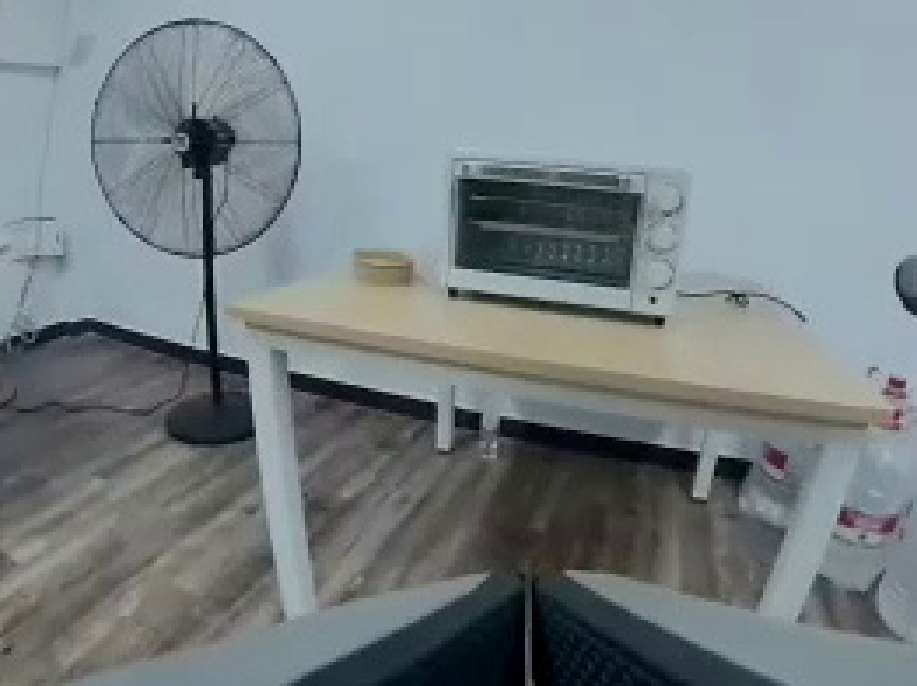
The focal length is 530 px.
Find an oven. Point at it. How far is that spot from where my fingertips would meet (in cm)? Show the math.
Where the fingertips would meet: at (563, 564), depth ~ 11.0 cm
Oven: at (544, 232), depth ~ 91.7 cm
Forward = object depth - fingertip depth = 91.7 - 11.0 = 80.7 cm
Right of the fingertips ~ 2.3 cm
Down from the fingertips ~ -21.1 cm
Straight-line distance = sqrt(forward**2 + right**2 + down**2) = sqrt(80.7**2 + 2.3**2 + (-21.1)**2) = 83.4 cm
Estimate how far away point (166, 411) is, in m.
1.871
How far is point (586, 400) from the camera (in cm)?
71.4
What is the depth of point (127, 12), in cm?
198.0
